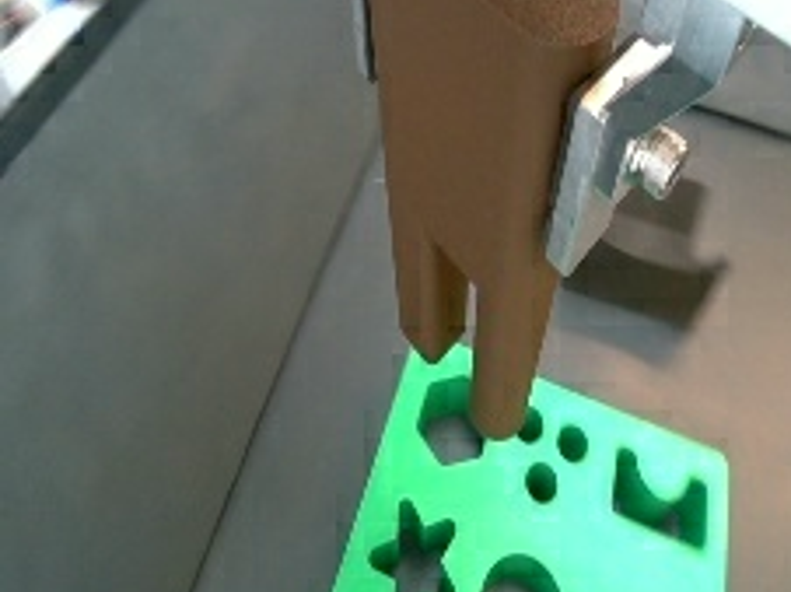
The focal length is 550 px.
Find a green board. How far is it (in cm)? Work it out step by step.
Position in the image: (593, 572)
Edges: (358, 518), (726, 518)
Apparent span = 726 − 358 = 368 px
Physical span ≈ 24.0 cm
Distance from the camera = focal length × physical span / apparent span = 550 × 24.0 / 368 = 35.9 cm
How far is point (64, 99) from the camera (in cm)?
35.5
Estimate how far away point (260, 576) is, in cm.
38.0
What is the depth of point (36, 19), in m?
0.482
